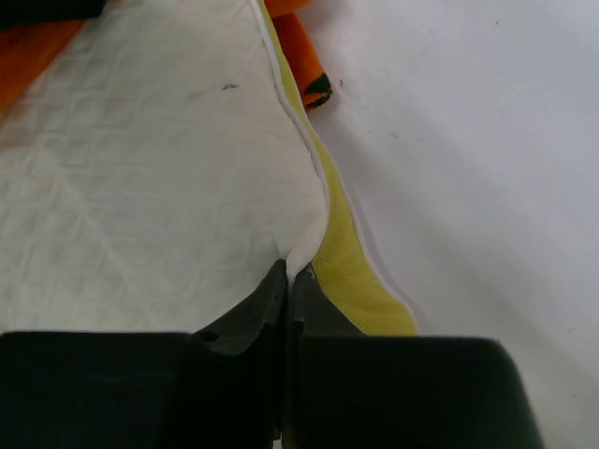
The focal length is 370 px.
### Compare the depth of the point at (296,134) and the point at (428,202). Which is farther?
the point at (428,202)

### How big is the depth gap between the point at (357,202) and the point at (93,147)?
6.8cm

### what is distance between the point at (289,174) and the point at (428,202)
10.1cm

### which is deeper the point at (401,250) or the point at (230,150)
the point at (401,250)

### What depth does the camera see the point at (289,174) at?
14.2cm

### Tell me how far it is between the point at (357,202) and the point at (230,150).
9.6cm

